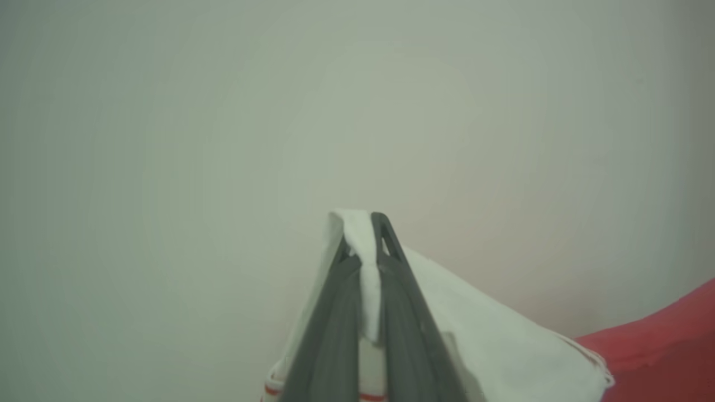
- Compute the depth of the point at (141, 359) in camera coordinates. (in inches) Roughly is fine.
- approx. 8 inches
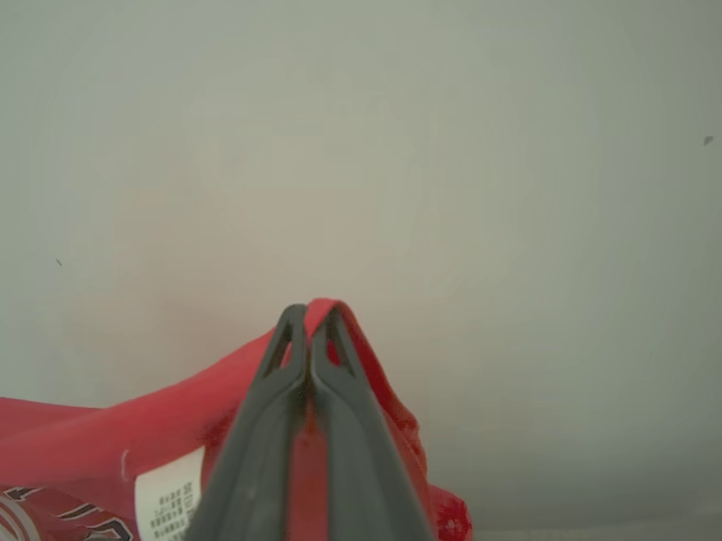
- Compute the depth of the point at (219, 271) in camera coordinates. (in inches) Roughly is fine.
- approx. 15 inches
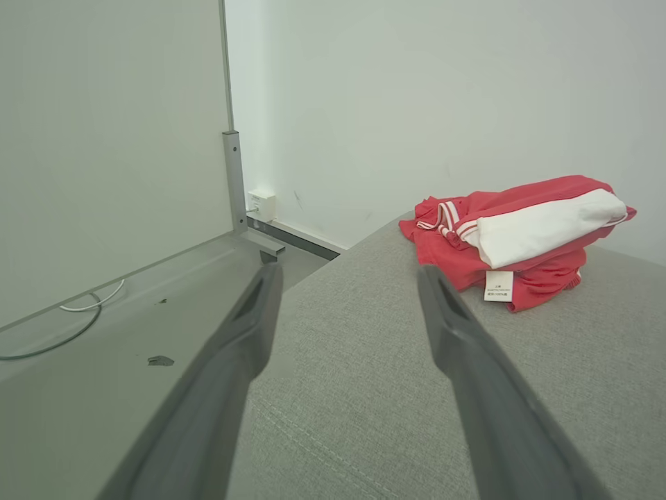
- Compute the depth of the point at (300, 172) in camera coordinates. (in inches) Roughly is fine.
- approx. 42 inches
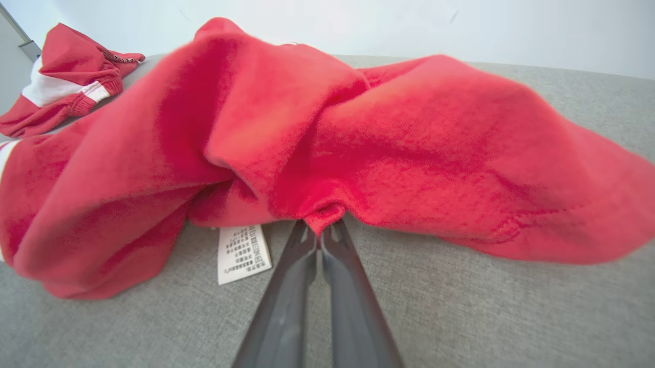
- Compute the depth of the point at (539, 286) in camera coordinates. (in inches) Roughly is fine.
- approx. 3 inches
